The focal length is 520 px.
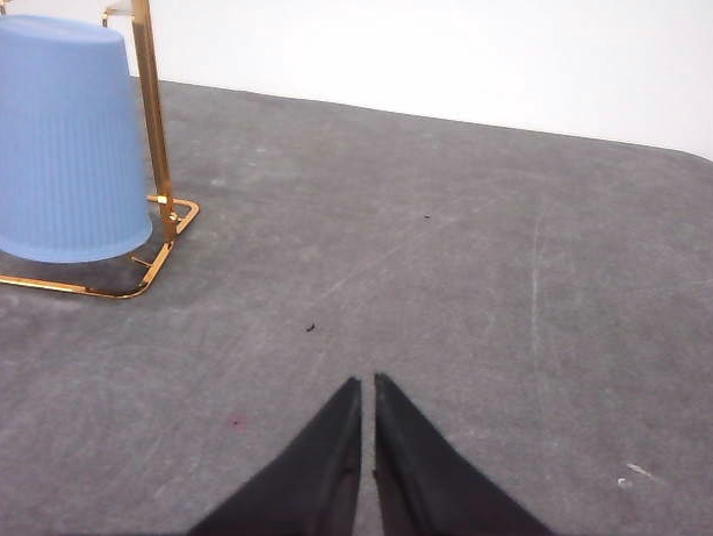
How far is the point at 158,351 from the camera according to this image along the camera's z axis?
0.939ft

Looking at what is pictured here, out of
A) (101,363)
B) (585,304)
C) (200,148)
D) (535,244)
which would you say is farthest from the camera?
(200,148)

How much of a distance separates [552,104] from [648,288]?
1.178 feet

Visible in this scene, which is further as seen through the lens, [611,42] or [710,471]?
[611,42]

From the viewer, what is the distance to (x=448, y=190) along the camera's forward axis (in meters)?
0.50

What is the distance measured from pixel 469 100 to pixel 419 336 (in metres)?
0.45

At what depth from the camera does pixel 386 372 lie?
0.29 m

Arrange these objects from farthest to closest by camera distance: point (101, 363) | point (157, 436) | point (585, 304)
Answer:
1. point (585, 304)
2. point (101, 363)
3. point (157, 436)

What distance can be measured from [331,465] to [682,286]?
0.40 metres

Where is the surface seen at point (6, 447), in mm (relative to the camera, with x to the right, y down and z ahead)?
(-151, 77, 229)

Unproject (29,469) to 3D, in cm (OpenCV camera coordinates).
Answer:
(-13.6, 8.4, 22.2)

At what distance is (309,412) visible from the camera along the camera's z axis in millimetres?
262

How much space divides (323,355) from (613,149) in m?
0.54

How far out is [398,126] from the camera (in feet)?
2.12

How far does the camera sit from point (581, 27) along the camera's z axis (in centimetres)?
61.6

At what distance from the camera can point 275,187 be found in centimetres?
46.9

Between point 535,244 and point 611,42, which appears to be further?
point 611,42

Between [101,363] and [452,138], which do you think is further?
[452,138]

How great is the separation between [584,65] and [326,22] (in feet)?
1.04

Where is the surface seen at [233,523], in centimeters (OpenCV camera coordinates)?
(-1.6, 3.3, 6.8)

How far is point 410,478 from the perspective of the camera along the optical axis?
7.8 cm

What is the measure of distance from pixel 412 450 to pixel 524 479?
0.594 ft

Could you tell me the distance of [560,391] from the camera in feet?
0.95
